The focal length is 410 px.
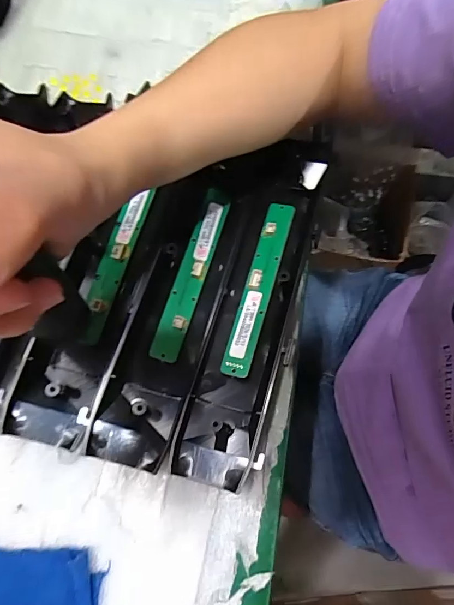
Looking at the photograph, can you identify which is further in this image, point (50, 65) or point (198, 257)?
point (50, 65)

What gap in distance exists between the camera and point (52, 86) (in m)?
0.380

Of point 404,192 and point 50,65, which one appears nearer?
point 50,65

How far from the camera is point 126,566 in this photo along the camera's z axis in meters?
0.243

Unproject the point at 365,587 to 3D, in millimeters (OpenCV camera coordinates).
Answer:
(317, 646, 873)

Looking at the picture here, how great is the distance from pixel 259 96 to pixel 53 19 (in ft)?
0.914

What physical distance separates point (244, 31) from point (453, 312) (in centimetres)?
22.7

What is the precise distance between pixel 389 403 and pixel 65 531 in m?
0.274

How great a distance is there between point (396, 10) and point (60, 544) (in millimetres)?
381

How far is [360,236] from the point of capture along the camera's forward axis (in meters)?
1.096

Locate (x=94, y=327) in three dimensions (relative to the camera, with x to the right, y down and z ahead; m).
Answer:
(-0.090, 0.019, 0.291)

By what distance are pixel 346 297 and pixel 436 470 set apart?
246 millimetres

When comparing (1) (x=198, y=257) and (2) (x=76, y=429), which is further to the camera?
(1) (x=198, y=257)

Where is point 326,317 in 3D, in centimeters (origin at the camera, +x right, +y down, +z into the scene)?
(12.2, 2.1, 48.4)

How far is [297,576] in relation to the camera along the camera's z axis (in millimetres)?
895

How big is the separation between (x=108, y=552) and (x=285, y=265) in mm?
220

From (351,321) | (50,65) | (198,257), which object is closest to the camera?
(198,257)

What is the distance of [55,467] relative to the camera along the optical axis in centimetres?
26.6

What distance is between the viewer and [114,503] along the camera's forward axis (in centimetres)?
25.4

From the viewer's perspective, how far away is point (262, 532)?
9.87 inches

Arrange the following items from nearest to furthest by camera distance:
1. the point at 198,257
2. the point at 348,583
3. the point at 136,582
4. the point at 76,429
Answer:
1. the point at 136,582
2. the point at 76,429
3. the point at 198,257
4. the point at 348,583

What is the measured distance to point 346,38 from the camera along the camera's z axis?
0.888 ft

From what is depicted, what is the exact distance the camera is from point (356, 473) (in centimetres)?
41.3
